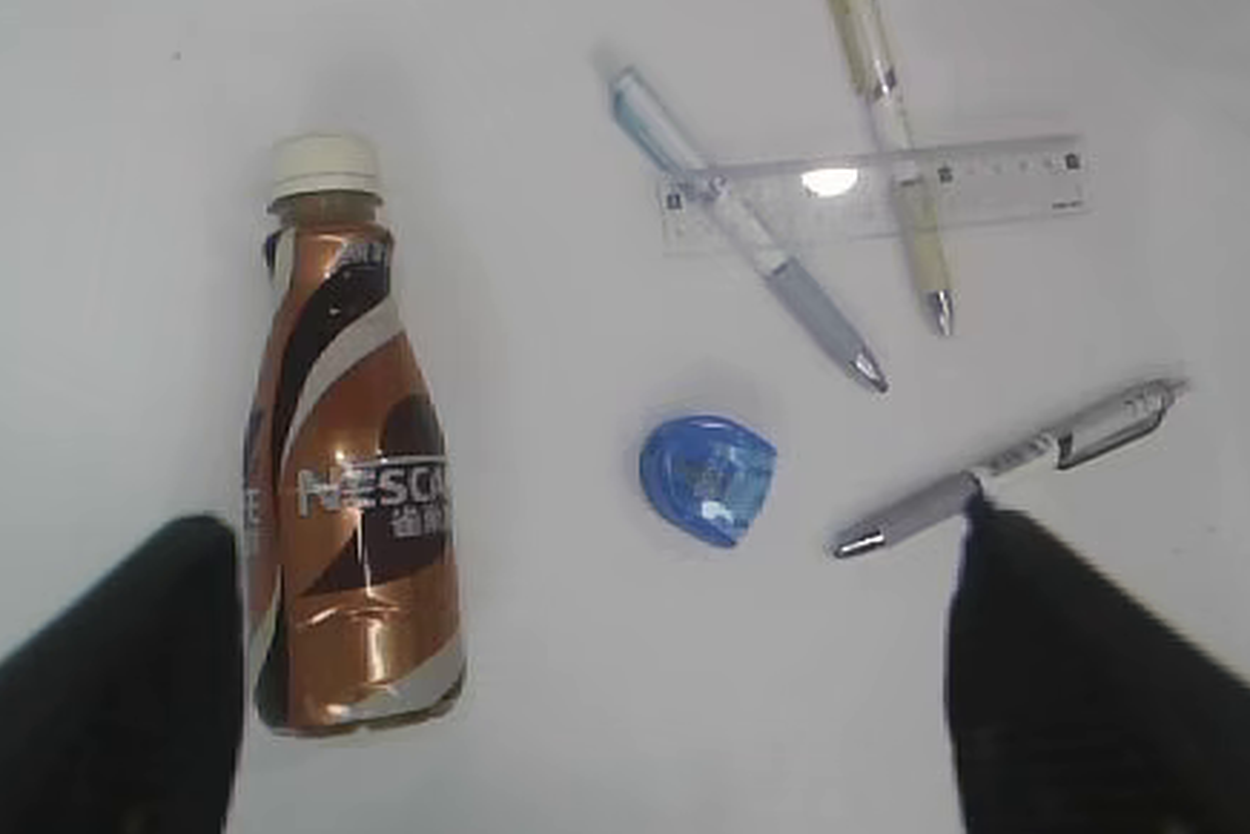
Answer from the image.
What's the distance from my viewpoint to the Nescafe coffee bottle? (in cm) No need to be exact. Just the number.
38
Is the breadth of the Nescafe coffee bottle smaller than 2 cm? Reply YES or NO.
NO.
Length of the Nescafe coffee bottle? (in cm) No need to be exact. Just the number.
16
